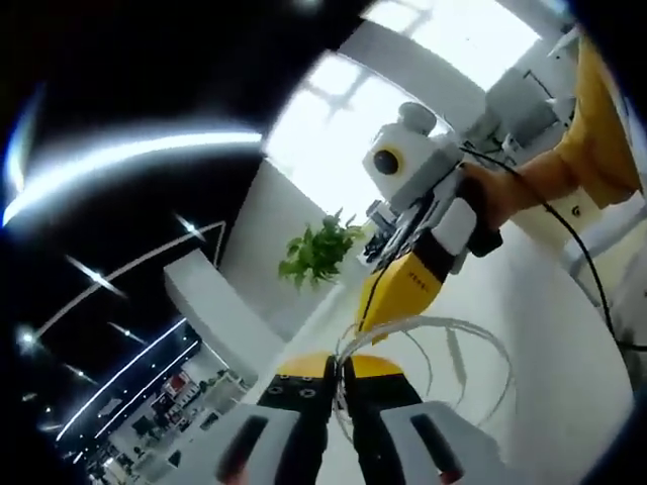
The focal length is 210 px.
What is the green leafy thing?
A plant

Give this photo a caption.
Two handheld-style grippers work with a looped cable at a white table in a bright office.

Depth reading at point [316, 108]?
Approximately 2036 millimeters.

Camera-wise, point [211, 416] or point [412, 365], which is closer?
Point [412, 365], by the look of it.

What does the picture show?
A tilted wide-angle view of a gripper holding a looped clear cable or tube over a white table, while a person's hand holds another yellow, black and white gripper device nearby.

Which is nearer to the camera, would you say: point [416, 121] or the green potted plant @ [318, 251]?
point [416, 121]

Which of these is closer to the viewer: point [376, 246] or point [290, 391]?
Point [290, 391], by the look of it.

